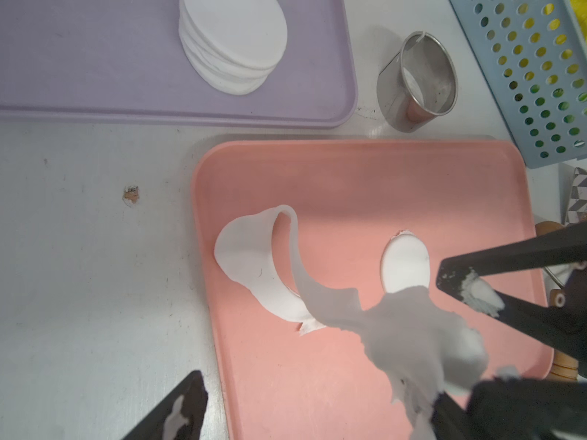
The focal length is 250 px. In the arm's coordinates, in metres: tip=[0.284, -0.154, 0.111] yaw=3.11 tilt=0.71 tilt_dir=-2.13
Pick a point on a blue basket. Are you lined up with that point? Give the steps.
Blue basket: pixel (524, 37)
Spot straight below the gripper: (237, 319)
Offset right in the image: about 0.295 m
Offset up in the image: about 0.267 m
Image right, in the arm's axes = (cos(yaw), sin(yaw)) = (cos(3.11), sin(3.11)) = (-1.000, 0.032)
Image up, in the arm's axes = (-sin(yaw), cos(yaw)) = (-0.032, -1.000)
Move = offset right * image right + offset up * image up = 0.295 * (-1.000, 0.032) + 0.267 * (-0.032, -1.000) = (-0.304, -0.258) m
Target = tip + move = (0.284, -0.154) + (-0.304, -0.258) = (-0.020, -0.412) m
Length of the move = sqrt((-0.304)^2 + (-0.258)^2) = 0.399 m
Lined up (within 0.02 m)? 0.399 >= 0.02, so no
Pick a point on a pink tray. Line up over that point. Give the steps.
Pink tray: pixel (304, 387)
Spot straight below the gripper: (237, 319)
Offset right in the image: about 0.055 m
Offset up in the image: about -0.054 m
Image right, in the arm's axes = (cos(yaw), sin(yaw)) = (cos(3.11), sin(3.11)) = (-1.000, 0.032)
Image up, in the arm's axes = (-sin(yaw), cos(yaw)) = (-0.032, -1.000)
Move = offset right * image right + offset up * image up = 0.055 * (-1.000, 0.032) + (-0.054) * (-0.032, -1.000) = (-0.053, 0.056) m
Target = tip + move = (0.284, -0.154) + (-0.053, 0.056) = (0.231, -0.098) m
Length of the move = sqrt((-0.053)^2 + 0.056^2) = 0.077 m
Lined up before moving (within 0.02 m)? 0.077 >= 0.02, so no
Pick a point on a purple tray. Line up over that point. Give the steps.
Purple tray: pixel (79, 60)
Spot straight below the gripper: (237, 319)
Offset right in the image: about -0.106 m
Offset up in the image: about 0.162 m
Image right, in the arm's axes = (cos(yaw), sin(yaw)) = (cos(3.11), sin(3.11)) = (-1.000, 0.032)
Image up, in the arm's axes = (-sin(yaw), cos(yaw)) = (-0.032, -1.000)
Move = offset right * image right + offset up * image up = -0.106 * (-1.000, 0.032) + 0.162 * (-0.032, -1.000) = (0.101, -0.165) m
Target = tip + move = (0.284, -0.154) + (0.101, -0.165) = (0.385, -0.319) m
Length of the move = sqrt(0.101^2 + (-0.165)^2) = 0.193 m
Lined up before moving (within 0.02 m)? 0.193 >= 0.02, so no
